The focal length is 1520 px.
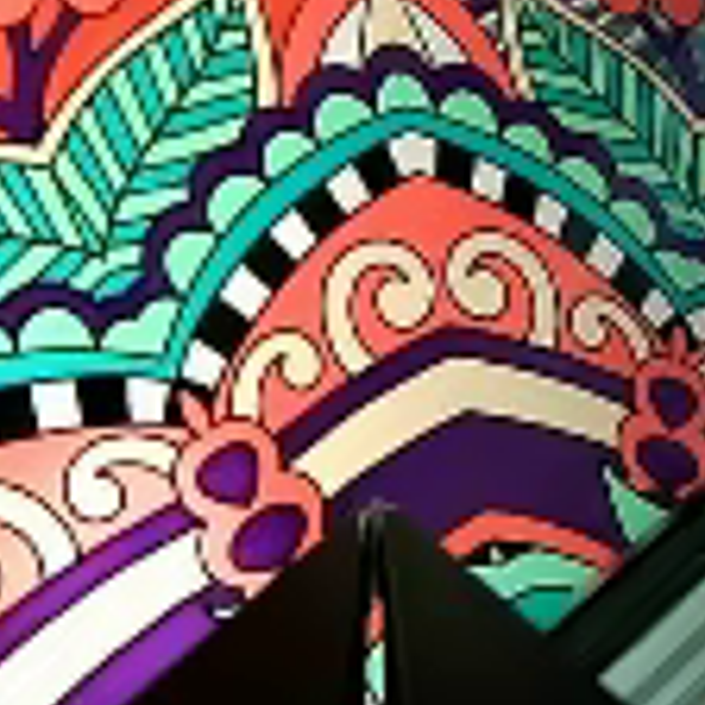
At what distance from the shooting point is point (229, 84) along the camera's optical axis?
18.69 inches

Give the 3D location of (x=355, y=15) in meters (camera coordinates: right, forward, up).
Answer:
(0.001, 0.502, 0.112)

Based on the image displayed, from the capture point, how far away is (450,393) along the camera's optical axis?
0.505 m

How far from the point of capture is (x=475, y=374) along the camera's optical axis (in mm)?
511

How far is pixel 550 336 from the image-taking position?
1.736 ft

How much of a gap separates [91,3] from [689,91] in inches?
9.53

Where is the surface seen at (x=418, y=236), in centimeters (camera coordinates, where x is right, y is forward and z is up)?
(2.2, 50.6, 3.9)

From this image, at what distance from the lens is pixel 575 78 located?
55.0cm

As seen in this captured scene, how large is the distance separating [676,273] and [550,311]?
0.062 m

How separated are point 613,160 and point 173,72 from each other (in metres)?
0.176

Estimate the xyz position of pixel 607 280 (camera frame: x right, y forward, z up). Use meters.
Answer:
(0.092, 0.546, 0.026)

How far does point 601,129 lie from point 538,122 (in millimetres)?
29

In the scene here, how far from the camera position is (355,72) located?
50.0cm

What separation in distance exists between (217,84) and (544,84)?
0.132 metres

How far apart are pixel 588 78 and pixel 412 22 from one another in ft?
0.255

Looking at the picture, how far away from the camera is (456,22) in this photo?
52.4 cm

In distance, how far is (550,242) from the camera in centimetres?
53.4

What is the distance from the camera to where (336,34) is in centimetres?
49.8
